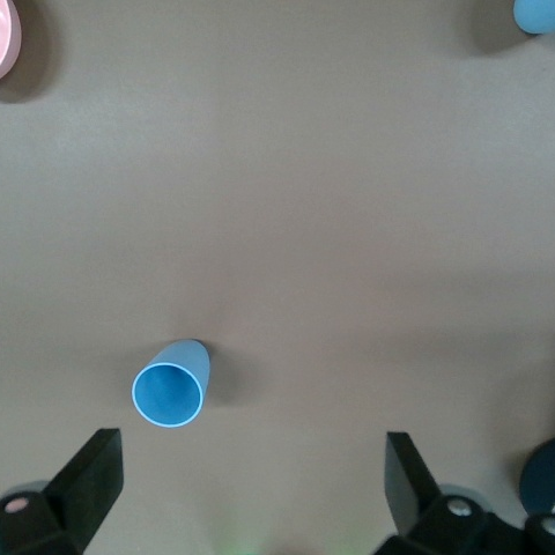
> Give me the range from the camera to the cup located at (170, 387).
The cup located at (170, 387) sits 55.6 centimetres from the camera.
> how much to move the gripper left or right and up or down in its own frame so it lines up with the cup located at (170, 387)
In the gripper's own frame, pointing the fingers straight at the cup located at (170, 387) calls for a shift of 13.1 centimetres to the left and 12.0 centimetres down.
